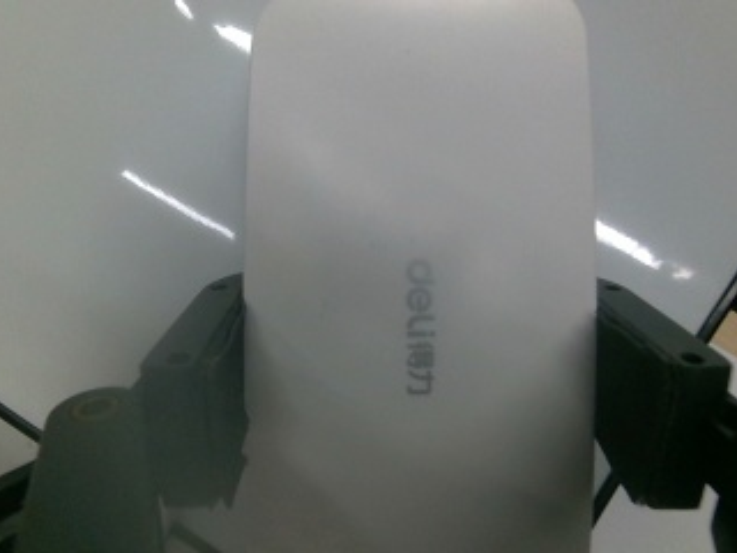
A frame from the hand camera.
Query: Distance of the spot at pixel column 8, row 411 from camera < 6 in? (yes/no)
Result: yes
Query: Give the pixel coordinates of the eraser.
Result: column 418, row 266
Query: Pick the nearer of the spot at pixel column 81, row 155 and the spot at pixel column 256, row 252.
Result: the spot at pixel column 256, row 252
